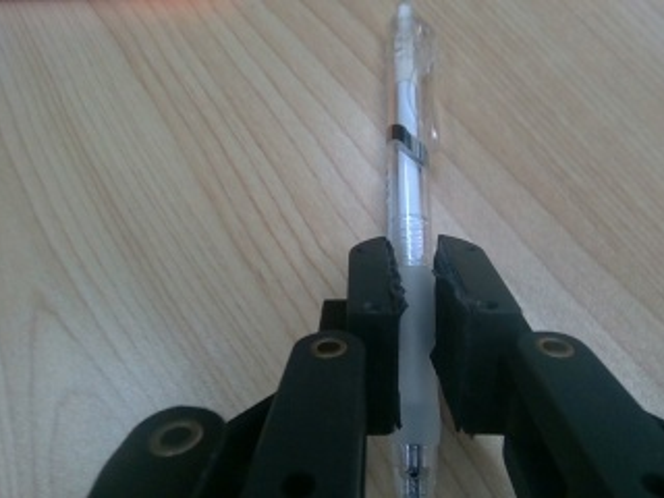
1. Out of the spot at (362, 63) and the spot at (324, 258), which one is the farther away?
The spot at (362, 63) is further away.
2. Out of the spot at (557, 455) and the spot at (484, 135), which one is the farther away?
The spot at (484, 135) is further away.
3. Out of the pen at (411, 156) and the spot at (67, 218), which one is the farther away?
The spot at (67, 218) is further away.
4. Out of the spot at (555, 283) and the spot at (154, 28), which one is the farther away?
The spot at (154, 28) is further away.
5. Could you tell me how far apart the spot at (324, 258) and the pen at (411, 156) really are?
approx 1.4 in
